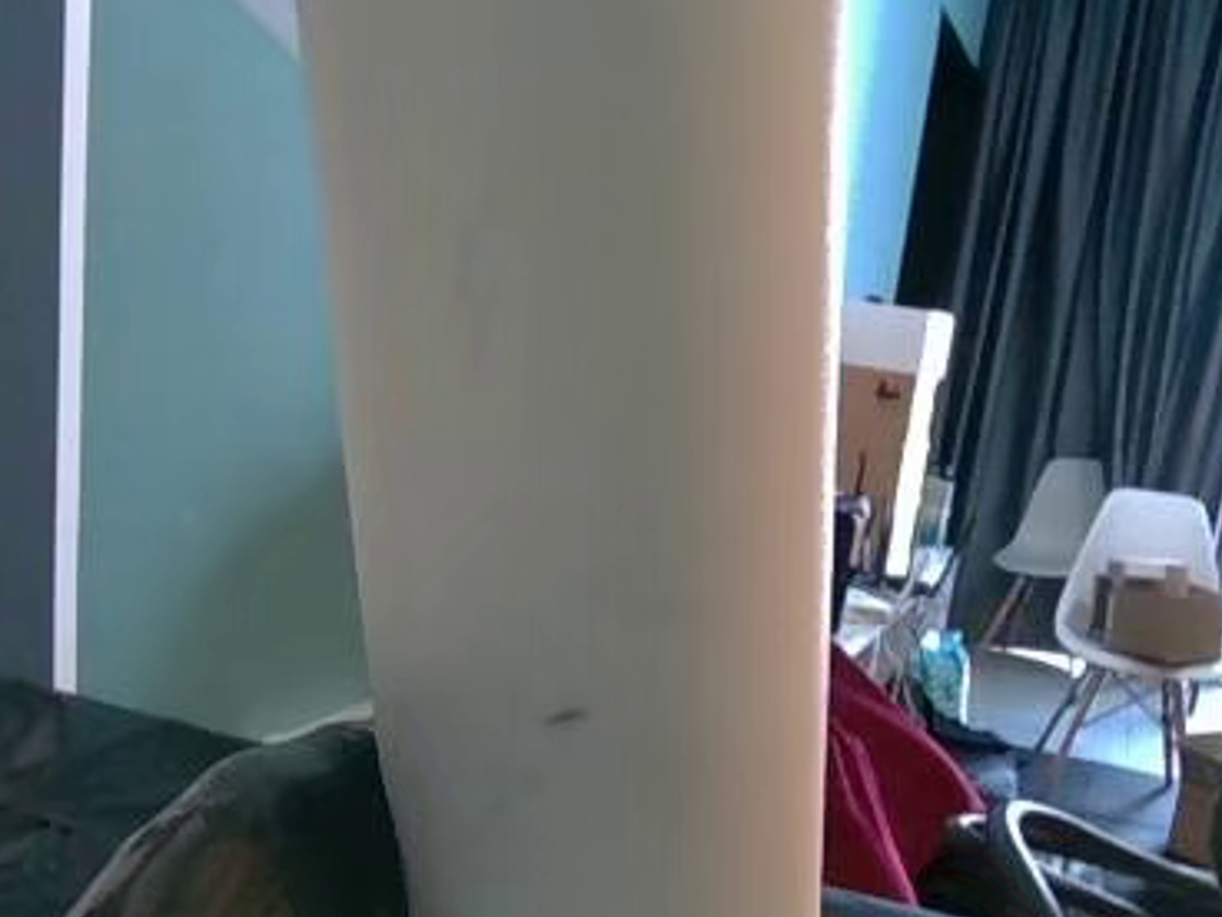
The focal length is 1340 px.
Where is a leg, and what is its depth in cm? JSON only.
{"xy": [586, 616], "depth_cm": 7.7}
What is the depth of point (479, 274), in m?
0.071
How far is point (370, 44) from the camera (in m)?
0.070
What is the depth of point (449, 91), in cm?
6.8
